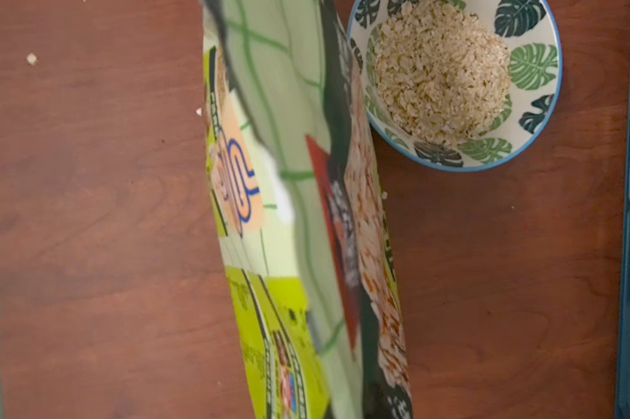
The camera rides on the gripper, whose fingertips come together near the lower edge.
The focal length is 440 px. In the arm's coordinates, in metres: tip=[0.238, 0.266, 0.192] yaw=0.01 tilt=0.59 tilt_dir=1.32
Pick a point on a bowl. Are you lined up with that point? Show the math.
Bowl: pixel (529, 6)
Spot straight below the gripper: (314, 282)
Offset right in the picture ≈ 0.121 m
Offset up in the picture ≈ 0.153 m
Picture right, in the arm's axes = (cos(yaw), sin(yaw)) = (cos(0.01), sin(0.01)) = (1.000, 0.010)
Picture up, in the arm's axes = (-sin(yaw), cos(yaw)) = (-0.010, 1.000)
Move = offset right × picture right + offset up × picture up = 0.121 × (1.000, 0.010) + 0.153 × (-0.010, 1.000) = (0.119, 0.154) m
New position = tip + move = (0.238, 0.266) + (0.119, 0.154) = (0.357, 0.420) m
Length of the move = √(0.119² + 0.154²) = 0.195 m
Lined up (within 0.02 m)? 0.195 ≥ 0.02, so no
